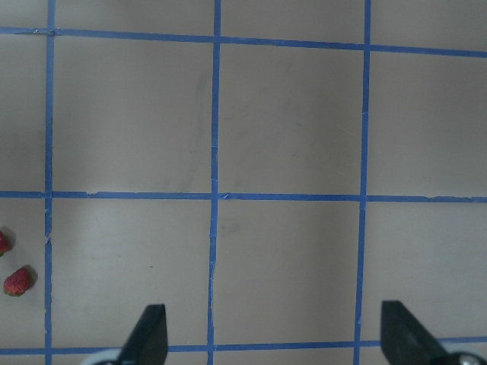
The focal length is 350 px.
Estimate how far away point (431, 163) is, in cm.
56.6
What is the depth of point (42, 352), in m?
0.52
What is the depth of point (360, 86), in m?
0.55
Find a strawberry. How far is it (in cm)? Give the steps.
Pixel: (17, 283)
Endpoints: (11, 274), (24, 292)
Size in the image = √((24 - 11)² + (292 - 274)²) = 22 px
Actual size ≈ 3.1 cm
Depth = focal length × actual size / size in the image = 350 × 3.1 / 22 = 49.3 cm
